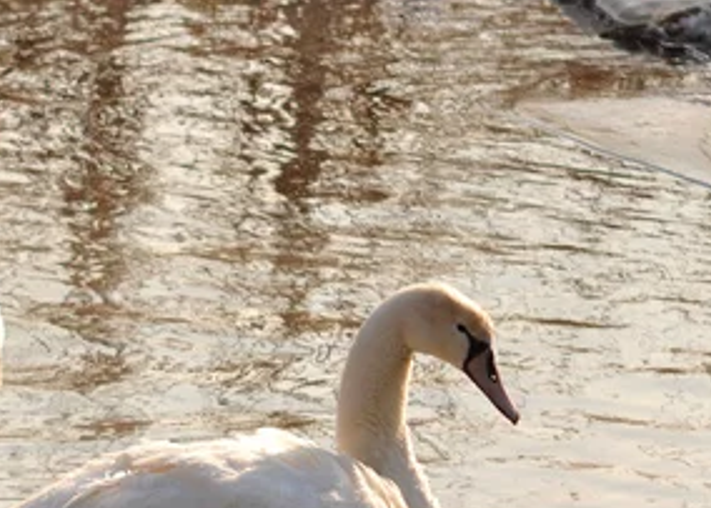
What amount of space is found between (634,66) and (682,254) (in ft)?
25.1

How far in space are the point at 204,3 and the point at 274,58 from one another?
2.88 m

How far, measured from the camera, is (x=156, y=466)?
1510 centimetres

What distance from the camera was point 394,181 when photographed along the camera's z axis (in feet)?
79.1

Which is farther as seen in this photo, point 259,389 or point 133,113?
point 133,113

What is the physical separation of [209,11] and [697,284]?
398 inches

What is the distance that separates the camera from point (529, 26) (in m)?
31.7

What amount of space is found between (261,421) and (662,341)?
7.64 feet

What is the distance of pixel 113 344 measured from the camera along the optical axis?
1952cm

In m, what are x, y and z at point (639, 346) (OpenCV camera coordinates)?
(0.99, 0.32, 19.62)

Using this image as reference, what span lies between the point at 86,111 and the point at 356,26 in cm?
526

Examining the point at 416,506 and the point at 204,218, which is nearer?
the point at 416,506

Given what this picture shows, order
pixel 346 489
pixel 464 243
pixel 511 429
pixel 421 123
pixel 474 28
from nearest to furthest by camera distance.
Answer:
pixel 346 489 → pixel 511 429 → pixel 464 243 → pixel 421 123 → pixel 474 28

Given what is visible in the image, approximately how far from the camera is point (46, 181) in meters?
23.6

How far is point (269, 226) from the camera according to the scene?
73.6 ft

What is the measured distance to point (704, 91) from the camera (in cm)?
2872

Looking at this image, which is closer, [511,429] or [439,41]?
[511,429]

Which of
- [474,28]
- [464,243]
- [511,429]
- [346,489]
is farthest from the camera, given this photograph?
[474,28]

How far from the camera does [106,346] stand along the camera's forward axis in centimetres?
1947

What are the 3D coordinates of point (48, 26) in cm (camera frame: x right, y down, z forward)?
(-163, -121, 2994)

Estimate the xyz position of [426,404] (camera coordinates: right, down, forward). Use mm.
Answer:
(235, 494, 18594)

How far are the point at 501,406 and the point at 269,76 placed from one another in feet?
38.8

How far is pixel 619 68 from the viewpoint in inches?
1166
